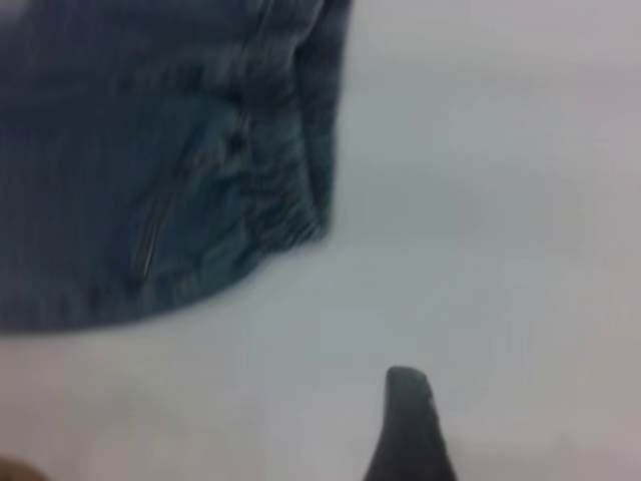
Input: Work out how far the waistband seen at (300,129) is from the camera's viewpoint. Give it in centimeters.
Output: ~42.5 centimetres.
Input: Say whether the spot at pixel (526,382) is located less than 27 centimetres from the camera that shot this. Return a boolean.
Output: False
Input: Depth estimate for the spot at pixel (321,15), please. Give it in centimeters.
Output: ~45.7 centimetres.
